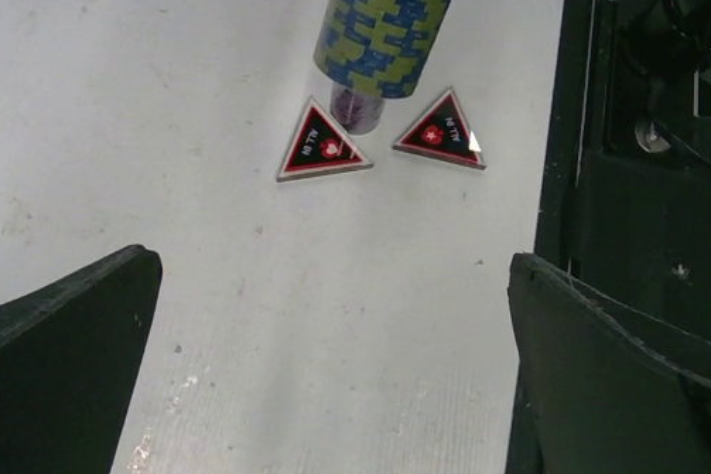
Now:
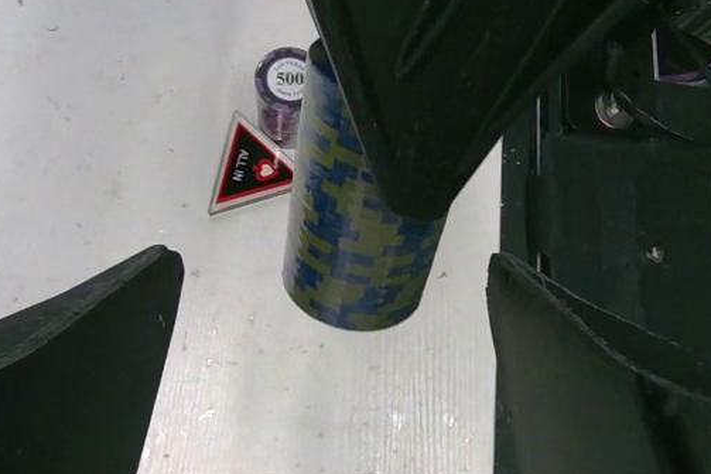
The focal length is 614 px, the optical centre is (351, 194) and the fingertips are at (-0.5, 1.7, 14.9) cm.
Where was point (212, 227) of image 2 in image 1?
[278, 192]
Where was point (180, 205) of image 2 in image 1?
[252, 170]
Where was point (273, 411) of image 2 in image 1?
[313, 360]
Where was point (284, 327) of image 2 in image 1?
[332, 288]
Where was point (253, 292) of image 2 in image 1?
[307, 254]
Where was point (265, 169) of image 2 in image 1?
[330, 147]
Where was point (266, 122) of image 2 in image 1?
[337, 108]
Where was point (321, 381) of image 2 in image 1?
[358, 339]
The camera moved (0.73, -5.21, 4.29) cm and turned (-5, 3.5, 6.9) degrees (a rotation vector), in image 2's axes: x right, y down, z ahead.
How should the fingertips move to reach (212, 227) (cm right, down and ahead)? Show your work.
In image 1: (278, 192)
Lens distortion: small
Corrected for the turn = (278, 192) rotated by (5, -3.5, -6.9) degrees = (236, 149)
Parallax in y = 149 − 227 = -78 px
Pixels from centre = 149 − 194 = -45 px
Depth = (focal length × move down − pixels from centre × move ahead) ÷ parallax = (614 × (-5.21) − (-45) × 4.29) ÷ (-78) = (-3198.94 − (-193.05)) ÷ (-78) = -3005.89 ÷ (-78) = 38.5 cm
Right of the camera = (x − centre x) × depth ÷ focal length = (212 − 351) × 38.5 ÷ 614 = -8.7 cm
Down from the camera = (y − centre y) × depth ÷ focal length = (227 − 194) × 38.5 ÷ 614 = 2.1 cm
From the fingertips = (right, down, depth) − fingertips = (-8.7, 2.1, 38.5) − (-0.5, 1.7, 14.9) = (-8.2, 0.4, 23.6) cm
Between the fingers? no
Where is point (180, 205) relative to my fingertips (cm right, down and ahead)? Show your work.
In image 1: (252, 170)
Lens distortion: small
Corrected for the turn = (252, 170) rotated by (5, -3.5, -6.9) degrees = (207, 130)
Parallax in y = 130 − 205 = -75 px
Pixels from centre = 130 − 194 = -64 px
Depth = (focal length × move down − pixels from centre × move ahead) ÷ parallax = (614 × (-5.21) − (-64) × 4.29) ÷ (-75) = (-3198.94 − (-274.56)) ÷ (-75) = -2924.38 ÷ (-75) = 39.0 cm
Right of the camera = (x − centre x) × depth ÷ focal length = (180 − 351) × 39.0 ÷ 614 = -10.9 cm
Down from the camera = (y − centre y) × depth ÷ focal length = (205 − 194) × 39.0 ÷ 614 = 0.7 cm
From the fingertips = (right, down, depth) − fingertips = (-10.9, 0.7, 39.0) − (-0.5, 1.7, 14.9) = (-10.4, -1.0, 24.1) cm
Between the fingers? no
